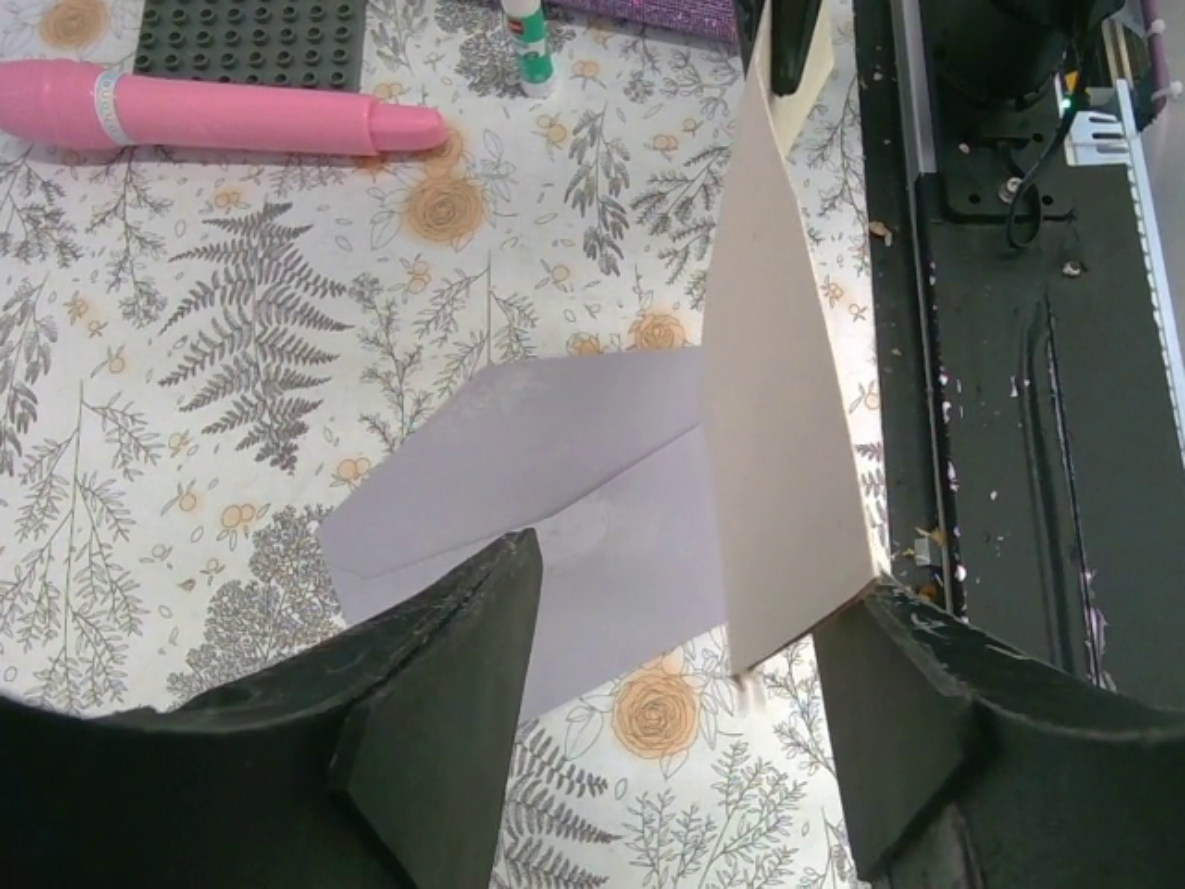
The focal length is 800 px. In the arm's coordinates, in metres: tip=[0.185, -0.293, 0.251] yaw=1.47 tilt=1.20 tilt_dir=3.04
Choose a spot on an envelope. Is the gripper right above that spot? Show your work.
Envelope: at (576, 480)
Going straight down, the gripper lands at: (674, 654)
Error right in the image ≈ -0.049 m
Error up in the image ≈ 0.083 m
Image right, in the arm's axes = (cos(yaw), sin(yaw)) = (cos(1.47), sin(1.47)) = (0.101, 0.995)
Image up, in the arm's axes = (-sin(yaw), cos(yaw)) = (-0.995, 0.101)
Move = error right × image right + error up × image up = -0.049 × (0.101, 0.995) + 0.083 × (-0.995, 0.101) = (-0.088, -0.040) m
Goal = tip + move = (0.185, -0.293) + (-0.088, -0.040) = (0.097, -0.333) m
Length of the move = √((-0.088)² + (-0.040)²) = 0.097 m
Lined up (within 0.02 m)? 0.097 ≥ 0.02, so no
